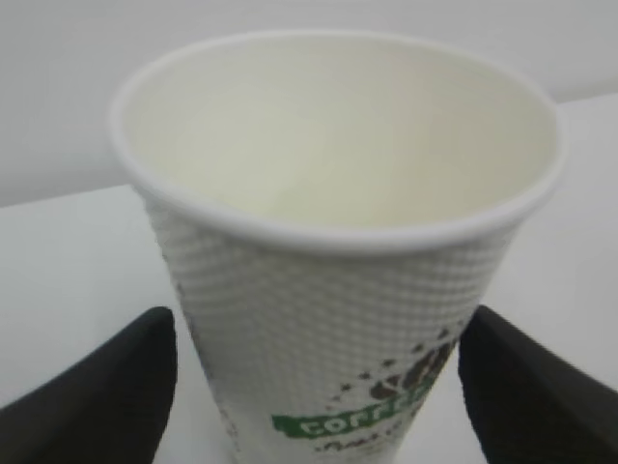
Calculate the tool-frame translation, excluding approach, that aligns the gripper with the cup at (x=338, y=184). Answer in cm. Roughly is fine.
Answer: right 1, then up 3
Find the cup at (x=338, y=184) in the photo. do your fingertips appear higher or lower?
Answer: lower
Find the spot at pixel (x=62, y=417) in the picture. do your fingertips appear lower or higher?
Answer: higher
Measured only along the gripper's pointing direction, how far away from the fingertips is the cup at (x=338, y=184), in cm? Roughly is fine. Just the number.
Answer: 4
